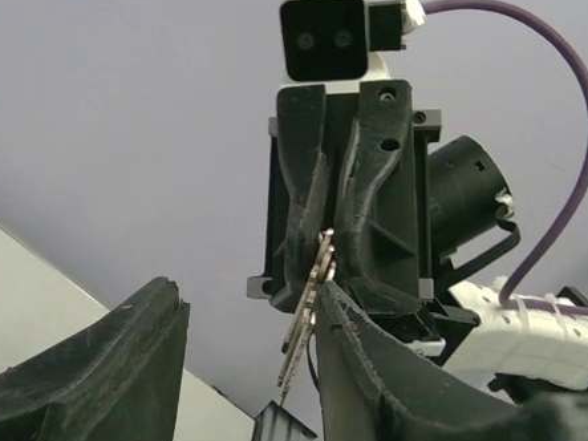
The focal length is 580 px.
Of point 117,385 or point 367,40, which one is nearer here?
point 117,385

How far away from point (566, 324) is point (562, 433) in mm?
477

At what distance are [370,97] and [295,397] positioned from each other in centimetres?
72.3

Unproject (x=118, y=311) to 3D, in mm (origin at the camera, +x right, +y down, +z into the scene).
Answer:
(-36, 19, 116)

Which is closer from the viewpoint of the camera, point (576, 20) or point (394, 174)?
point (394, 174)

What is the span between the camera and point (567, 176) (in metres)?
0.790

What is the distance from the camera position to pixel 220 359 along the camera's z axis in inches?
34.36

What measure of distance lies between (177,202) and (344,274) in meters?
0.669

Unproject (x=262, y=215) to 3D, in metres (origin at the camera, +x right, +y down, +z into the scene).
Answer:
(-0.046, -0.006, 0.809)

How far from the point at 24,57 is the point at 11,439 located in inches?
32.92

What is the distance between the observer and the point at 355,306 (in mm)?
121

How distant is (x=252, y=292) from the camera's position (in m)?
0.264

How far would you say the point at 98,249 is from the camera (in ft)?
2.748

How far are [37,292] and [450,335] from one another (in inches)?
22.08

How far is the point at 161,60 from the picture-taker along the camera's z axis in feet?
2.497

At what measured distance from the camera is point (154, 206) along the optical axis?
81.5 centimetres

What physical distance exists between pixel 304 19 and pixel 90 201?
2.041 feet

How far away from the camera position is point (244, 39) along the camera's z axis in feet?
2.450

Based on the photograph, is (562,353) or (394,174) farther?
(562,353)

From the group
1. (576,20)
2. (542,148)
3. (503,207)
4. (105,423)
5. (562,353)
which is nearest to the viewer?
(105,423)

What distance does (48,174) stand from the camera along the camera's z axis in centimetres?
81.3

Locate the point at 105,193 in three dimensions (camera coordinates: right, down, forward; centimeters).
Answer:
(-27.2, -3.9, 81.5)

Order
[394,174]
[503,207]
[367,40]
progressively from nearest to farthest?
1. [394,174]
2. [367,40]
3. [503,207]
